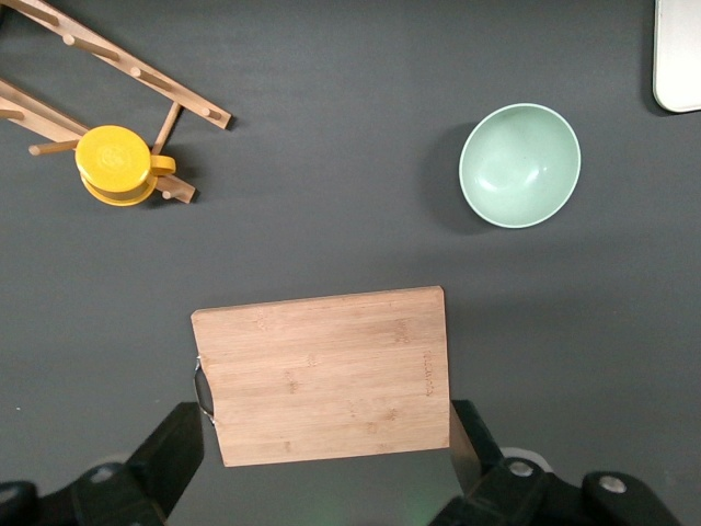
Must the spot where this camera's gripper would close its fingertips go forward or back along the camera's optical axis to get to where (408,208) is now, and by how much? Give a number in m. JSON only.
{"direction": "forward", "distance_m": 0.369}

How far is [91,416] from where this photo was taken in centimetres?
60.7

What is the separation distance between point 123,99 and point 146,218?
0.469 feet

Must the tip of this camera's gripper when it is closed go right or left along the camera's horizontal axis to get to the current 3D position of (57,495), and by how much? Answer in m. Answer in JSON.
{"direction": "left", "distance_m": 0.064}

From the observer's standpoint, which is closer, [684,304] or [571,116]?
[571,116]

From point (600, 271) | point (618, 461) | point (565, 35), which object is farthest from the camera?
point (618, 461)

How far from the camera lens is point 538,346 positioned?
0.579 m

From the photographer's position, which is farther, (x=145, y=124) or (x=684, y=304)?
(x=684, y=304)

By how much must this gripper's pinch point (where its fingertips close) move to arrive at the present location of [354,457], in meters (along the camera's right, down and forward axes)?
(0.011, 0.216, 0.457)

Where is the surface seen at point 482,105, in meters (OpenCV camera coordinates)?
(0.153, -0.193, 0.503)

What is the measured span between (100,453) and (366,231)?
51.1 centimetres

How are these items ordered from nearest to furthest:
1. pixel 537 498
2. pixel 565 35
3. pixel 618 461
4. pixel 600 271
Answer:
pixel 537 498 < pixel 565 35 < pixel 600 271 < pixel 618 461

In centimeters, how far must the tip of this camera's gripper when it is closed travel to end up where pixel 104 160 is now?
38.0

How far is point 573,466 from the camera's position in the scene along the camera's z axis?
2.051 ft

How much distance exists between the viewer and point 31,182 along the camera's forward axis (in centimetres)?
52.5

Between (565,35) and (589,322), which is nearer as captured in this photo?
(565,35)

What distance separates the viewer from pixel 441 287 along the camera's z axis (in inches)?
21.97

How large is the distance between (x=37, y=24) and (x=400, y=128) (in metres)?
0.431

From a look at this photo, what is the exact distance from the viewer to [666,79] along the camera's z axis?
0.489m

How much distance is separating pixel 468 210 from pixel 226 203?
11.97 inches

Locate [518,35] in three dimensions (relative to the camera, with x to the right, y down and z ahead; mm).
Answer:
(190, -267, 485)

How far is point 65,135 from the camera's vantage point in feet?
1.537

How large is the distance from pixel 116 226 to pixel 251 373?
0.258m

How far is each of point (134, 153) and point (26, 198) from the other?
222 millimetres

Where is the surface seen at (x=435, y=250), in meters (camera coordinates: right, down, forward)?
(0.105, -0.022, 0.546)

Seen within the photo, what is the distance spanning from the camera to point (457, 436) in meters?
0.139

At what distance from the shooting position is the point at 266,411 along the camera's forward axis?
59.0 cm
